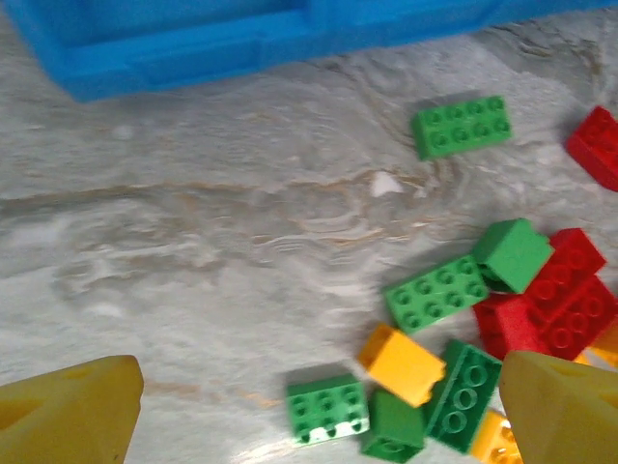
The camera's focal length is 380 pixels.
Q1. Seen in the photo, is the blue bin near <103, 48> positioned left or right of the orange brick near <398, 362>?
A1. left

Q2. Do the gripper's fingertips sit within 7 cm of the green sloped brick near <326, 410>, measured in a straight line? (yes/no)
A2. no

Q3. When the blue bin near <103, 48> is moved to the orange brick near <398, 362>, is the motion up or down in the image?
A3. down

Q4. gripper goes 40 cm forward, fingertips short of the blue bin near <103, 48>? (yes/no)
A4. no

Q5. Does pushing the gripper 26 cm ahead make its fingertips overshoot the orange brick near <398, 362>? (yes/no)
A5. yes

